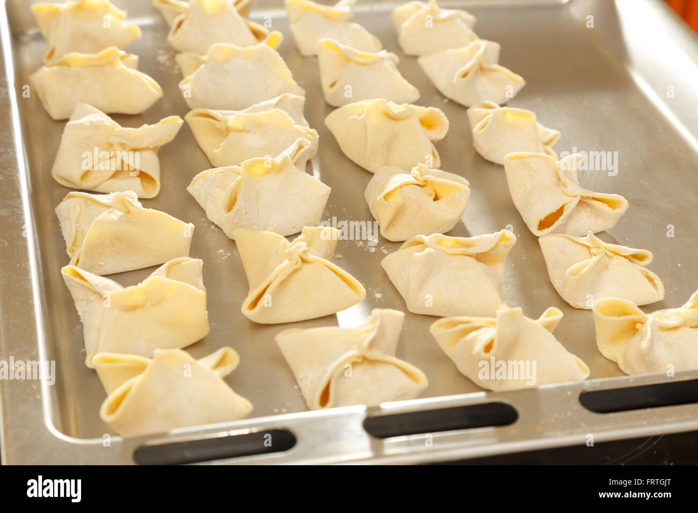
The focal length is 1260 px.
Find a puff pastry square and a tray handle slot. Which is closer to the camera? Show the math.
Puff pastry square: pixel (509, 349), depth ≈ 62.3 cm
Tray handle slot: pixel (216, 447), depth ≈ 56.6 cm
Depths: 56.6 < 62.3
Closer: tray handle slot
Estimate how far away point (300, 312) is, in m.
0.666
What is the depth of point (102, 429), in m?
0.602
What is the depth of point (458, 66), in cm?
85.8
